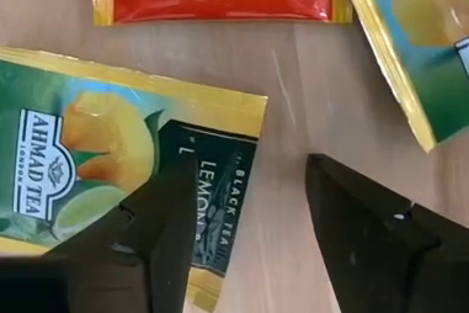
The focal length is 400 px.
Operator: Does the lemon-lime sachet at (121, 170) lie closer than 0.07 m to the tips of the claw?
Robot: Yep.
